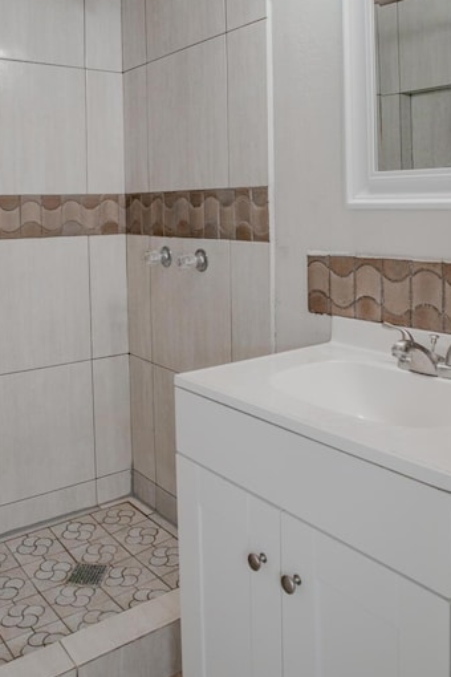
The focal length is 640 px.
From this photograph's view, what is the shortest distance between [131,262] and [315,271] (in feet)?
3.20

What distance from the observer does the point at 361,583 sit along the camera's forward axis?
42.9 inches

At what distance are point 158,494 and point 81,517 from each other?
0.30 metres

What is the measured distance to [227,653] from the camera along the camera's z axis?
1444 mm

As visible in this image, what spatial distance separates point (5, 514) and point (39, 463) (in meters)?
0.20

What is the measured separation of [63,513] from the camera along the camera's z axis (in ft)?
8.17

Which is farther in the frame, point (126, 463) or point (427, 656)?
point (126, 463)

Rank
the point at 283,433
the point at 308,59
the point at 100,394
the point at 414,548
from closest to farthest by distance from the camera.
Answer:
the point at 414,548
the point at 283,433
the point at 308,59
the point at 100,394

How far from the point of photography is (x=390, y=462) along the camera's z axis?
992 mm

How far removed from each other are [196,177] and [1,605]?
140cm

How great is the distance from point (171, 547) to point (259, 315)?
877 millimetres

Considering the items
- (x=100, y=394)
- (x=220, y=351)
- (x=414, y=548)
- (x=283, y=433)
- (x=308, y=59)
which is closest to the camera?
(x=414, y=548)

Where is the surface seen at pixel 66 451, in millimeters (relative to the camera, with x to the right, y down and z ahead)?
(-595, 410, 2466)

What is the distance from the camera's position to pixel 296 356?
160 cm

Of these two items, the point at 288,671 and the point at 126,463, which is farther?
the point at 126,463

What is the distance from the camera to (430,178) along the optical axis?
4.52 ft

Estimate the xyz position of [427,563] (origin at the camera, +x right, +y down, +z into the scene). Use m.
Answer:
(0.27, 0.30, 0.97)

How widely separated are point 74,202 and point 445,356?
147cm

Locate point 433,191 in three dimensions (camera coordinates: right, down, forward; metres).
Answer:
(0.45, -0.32, 1.39)

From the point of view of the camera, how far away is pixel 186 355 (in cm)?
223

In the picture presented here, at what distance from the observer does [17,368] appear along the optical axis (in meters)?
2.29

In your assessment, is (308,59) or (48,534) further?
(48,534)

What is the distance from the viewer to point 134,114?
2310mm
